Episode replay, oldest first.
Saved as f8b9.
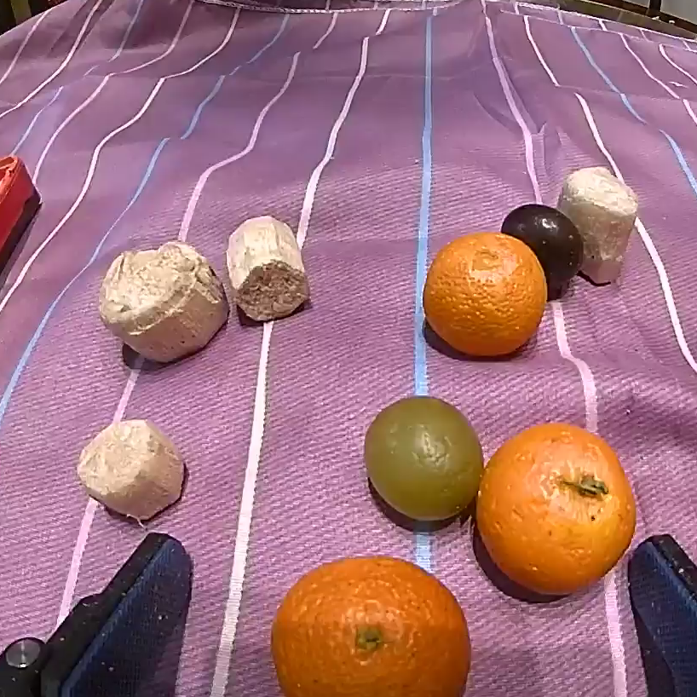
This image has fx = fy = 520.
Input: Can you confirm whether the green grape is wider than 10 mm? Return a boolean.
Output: True
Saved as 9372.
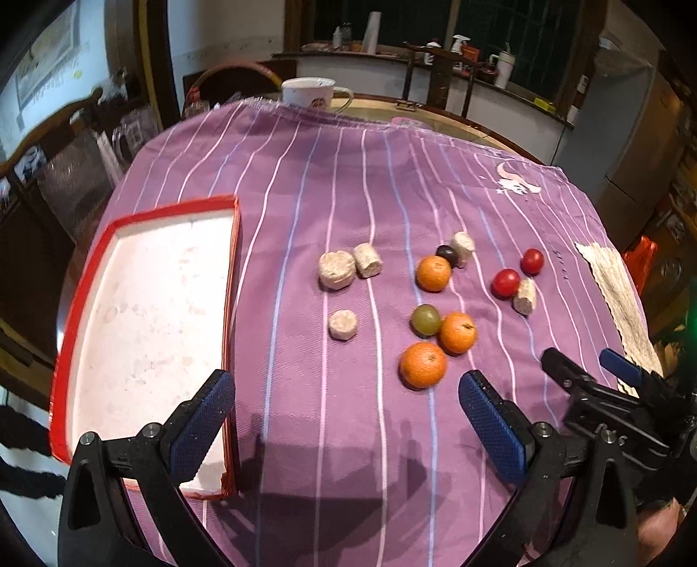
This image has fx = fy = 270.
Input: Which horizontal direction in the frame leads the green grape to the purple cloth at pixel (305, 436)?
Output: Left
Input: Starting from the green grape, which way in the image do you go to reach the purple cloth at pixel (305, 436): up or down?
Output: Down
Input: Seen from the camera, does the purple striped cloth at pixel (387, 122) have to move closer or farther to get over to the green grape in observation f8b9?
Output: Closer
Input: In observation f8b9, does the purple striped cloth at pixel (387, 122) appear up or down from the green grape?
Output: Up
